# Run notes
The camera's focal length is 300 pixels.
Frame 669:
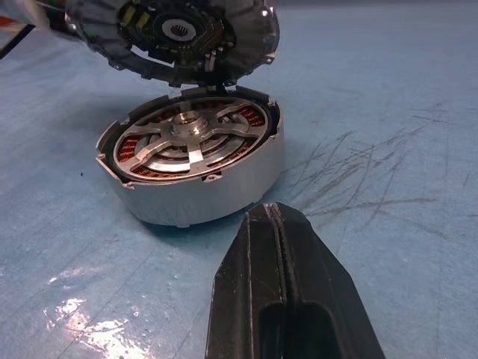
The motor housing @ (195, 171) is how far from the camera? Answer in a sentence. Seen from the camera, the motor housing @ (195, 171) lies at a depth of 4.9 inches.
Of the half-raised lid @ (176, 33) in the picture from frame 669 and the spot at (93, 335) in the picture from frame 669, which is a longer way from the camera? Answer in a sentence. For the half-raised lid @ (176, 33) in the picture from frame 669 versus the spot at (93, 335) in the picture from frame 669, the deeper object is the half-raised lid @ (176, 33) in the picture from frame 669.
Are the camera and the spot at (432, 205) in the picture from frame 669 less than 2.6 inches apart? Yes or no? No
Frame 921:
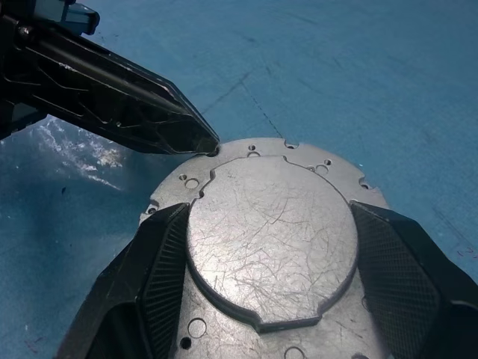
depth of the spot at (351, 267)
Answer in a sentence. The spot at (351, 267) has a depth from the camera of 3.5 inches.
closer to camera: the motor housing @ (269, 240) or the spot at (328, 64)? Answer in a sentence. Of the motor housing @ (269, 240) and the spot at (328, 64), the lower depth value goes to the motor housing @ (269, 240).
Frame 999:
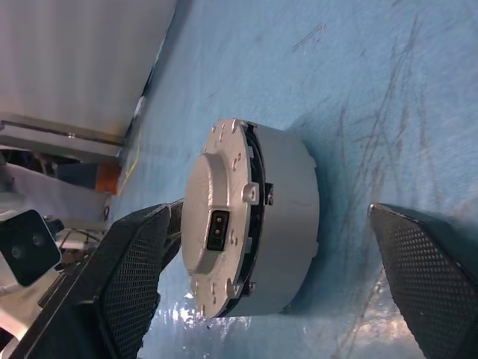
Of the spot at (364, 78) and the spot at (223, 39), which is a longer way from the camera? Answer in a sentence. In this photo, of the spot at (364, 78) and the spot at (223, 39), the more distant one is the spot at (223, 39).
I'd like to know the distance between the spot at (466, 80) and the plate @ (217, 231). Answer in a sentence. A string stretched from the spot at (466, 80) to the plate @ (217, 231) would measure 3.8 inches.
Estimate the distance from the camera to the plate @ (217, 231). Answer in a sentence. Judging by eye, the plate @ (217, 231) is 4.7 inches from the camera.
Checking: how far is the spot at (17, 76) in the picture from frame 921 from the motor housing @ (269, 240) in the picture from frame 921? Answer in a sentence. Between the spot at (17, 76) in the picture from frame 921 and the motor housing @ (269, 240) in the picture from frame 921, the distance is 3.9 inches.
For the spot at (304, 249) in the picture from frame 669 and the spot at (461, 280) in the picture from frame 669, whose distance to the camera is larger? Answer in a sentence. Comparing the spot at (461, 280) in the picture from frame 669 and the spot at (304, 249) in the picture from frame 669, the more distant object is the spot at (461, 280) in the picture from frame 669.
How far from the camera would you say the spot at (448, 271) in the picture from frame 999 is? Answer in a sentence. The spot at (448, 271) in the picture from frame 999 is at a depth of 2.6 inches.
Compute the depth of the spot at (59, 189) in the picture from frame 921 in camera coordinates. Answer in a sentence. The depth of the spot at (59, 189) in the picture from frame 921 is 6.2 inches.
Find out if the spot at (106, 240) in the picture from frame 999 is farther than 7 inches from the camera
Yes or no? No
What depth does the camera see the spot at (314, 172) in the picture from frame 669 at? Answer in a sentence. The spot at (314, 172) in the picture from frame 669 is at a depth of 6.4 inches.
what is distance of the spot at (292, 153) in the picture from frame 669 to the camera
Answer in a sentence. Measured from the camera, the spot at (292, 153) in the picture from frame 669 is 7.1 inches away.
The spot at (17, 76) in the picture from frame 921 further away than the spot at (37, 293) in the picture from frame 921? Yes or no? No
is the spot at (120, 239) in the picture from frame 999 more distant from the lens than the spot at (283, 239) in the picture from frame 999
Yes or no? No
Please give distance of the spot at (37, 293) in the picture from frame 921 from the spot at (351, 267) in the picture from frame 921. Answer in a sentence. A string stretched from the spot at (37, 293) in the picture from frame 921 to the spot at (351, 267) in the picture from frame 921 would measure 4.9 inches.
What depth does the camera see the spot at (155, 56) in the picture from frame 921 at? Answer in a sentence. Measured from the camera, the spot at (155, 56) in the picture from frame 921 is 9.0 inches away.
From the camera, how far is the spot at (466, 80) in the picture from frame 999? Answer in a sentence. The estimated depth of the spot at (466, 80) in the picture from frame 999 from the camera is 3.4 inches.
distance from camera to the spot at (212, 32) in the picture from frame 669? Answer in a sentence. The spot at (212, 32) in the picture from frame 669 is at a depth of 5.8 inches.
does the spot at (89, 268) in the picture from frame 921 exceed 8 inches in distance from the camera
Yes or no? No
